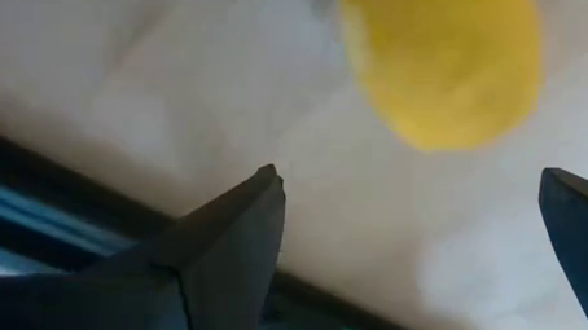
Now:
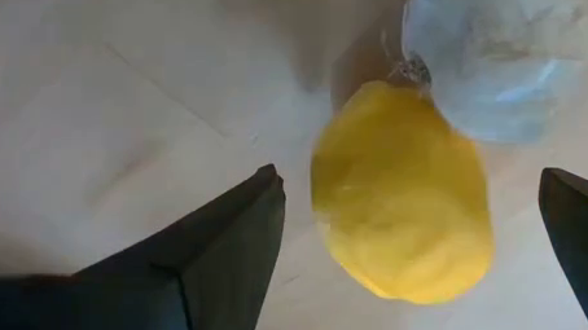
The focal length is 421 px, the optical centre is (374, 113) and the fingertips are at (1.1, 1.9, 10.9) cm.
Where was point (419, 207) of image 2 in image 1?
[463, 36]
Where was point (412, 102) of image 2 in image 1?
out of view
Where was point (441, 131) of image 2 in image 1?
out of view
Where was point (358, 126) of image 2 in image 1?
out of view
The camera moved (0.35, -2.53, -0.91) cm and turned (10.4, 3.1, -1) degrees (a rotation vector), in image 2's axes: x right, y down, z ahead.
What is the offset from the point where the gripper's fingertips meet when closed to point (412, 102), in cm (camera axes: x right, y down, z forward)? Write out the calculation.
Same point in image 1: out of view, so can't triangulate
Depth by eye ≈ 10.7 cm
Right of the camera = (x - centre x) × depth / focal length = (412 - 374) × 10.7 / 421 = 1.0 cm
Down from the camera = (y - centre y) × depth / focal length = (102 - 113) × 10.7 / 421 = -0.3 cm
From the fingertips = (right, down, depth) - fingertips = (1.0, -0.3, 10.7) - (1.1, 1.9, 10.9) = (-0.1, -2.2, -0.2) cm
Between the fingers? no
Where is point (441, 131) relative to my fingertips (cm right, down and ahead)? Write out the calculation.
Same point in image 1: out of view, so can't triangulate
Depth by eye ≈ 10.5 cm
Right of the camera = (x - centre x) × depth / focal length = (441 - 374) × 10.5 / 421 = 1.7 cm
Down from the camera = (y - centre y) × depth / focal length = (131 - 113) × 10.5 / 421 = 0.4 cm
From the fingertips = (right, down, depth) - fingertips = (1.7, 0.4, 10.5) - (1.1, 1.9, 10.9) = (0.6, -1.5, -0.4) cm
Between the fingers? maybe
